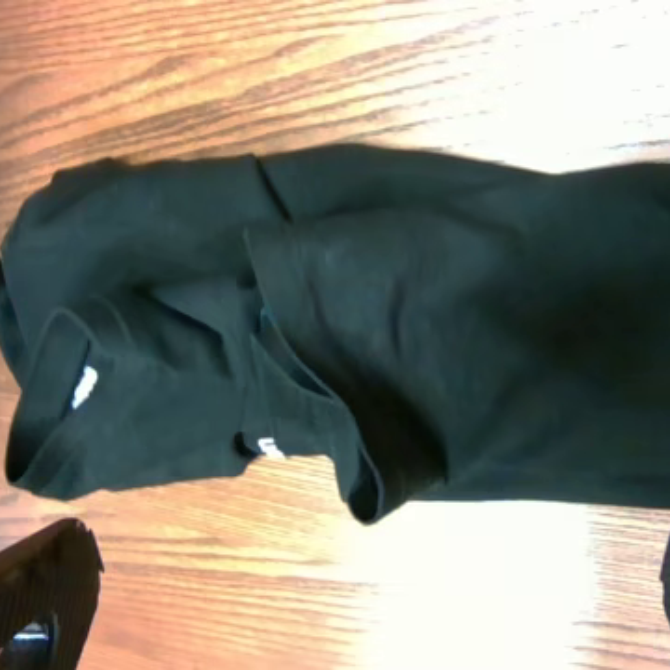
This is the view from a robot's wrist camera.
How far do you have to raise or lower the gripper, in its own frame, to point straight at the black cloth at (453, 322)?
down 0.031 meters
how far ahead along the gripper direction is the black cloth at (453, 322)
0.161 meters
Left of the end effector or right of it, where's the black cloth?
right
